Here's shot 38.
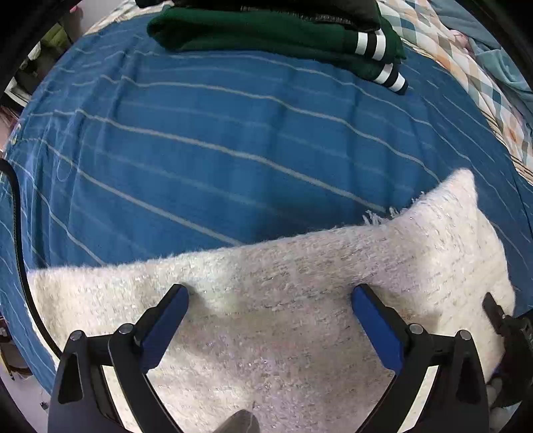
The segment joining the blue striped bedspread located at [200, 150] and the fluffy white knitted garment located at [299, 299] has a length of 10 cm.
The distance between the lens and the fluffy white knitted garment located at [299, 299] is 10 cm.
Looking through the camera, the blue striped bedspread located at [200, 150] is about 11 cm away.
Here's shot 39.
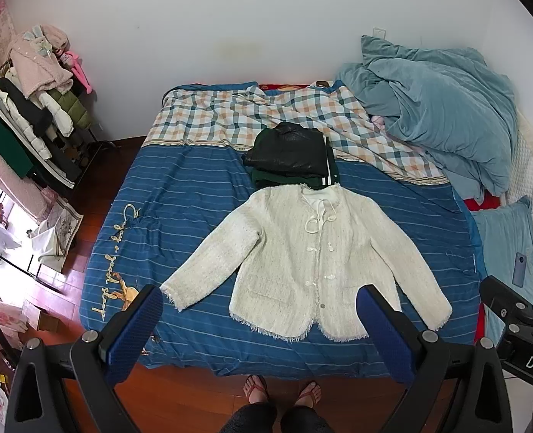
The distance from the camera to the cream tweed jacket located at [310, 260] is 67 cm.
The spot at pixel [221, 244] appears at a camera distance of 70 cm.
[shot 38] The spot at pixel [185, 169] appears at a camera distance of 10 cm.
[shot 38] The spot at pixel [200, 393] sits 9 cm from the camera.
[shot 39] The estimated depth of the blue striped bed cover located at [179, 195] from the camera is 82 cm.
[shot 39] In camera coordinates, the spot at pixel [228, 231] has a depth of 72 cm.
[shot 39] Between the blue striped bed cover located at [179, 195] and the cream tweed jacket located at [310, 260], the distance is 52 cm.
